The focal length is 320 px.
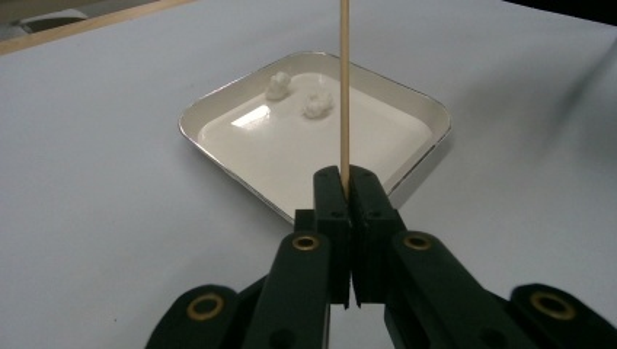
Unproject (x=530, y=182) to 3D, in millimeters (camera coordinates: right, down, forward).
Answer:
(145, 5, 205)

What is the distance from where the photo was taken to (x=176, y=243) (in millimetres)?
170

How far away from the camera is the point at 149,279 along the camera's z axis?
15.6 centimetres

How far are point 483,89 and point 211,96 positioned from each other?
0.233m

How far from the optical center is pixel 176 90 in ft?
0.884

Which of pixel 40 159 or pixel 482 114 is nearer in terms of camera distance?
pixel 40 159

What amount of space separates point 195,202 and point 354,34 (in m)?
0.267

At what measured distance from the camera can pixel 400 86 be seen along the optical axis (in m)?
0.245

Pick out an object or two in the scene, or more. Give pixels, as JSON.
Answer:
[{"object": "thin wooden skewer", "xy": [345, 87]}, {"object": "tray", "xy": [219, 156]}]

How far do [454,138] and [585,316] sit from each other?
0.642 ft

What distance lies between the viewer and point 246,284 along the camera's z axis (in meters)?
0.155

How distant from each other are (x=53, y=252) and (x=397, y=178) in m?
0.200

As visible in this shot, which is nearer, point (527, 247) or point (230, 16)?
point (527, 247)

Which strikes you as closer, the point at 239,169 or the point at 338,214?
the point at 338,214

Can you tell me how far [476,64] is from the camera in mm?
310

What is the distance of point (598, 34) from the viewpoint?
0.359 metres

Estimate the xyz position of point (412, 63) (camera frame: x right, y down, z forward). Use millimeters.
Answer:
(102, -110, 310)

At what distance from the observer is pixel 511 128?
0.242 m
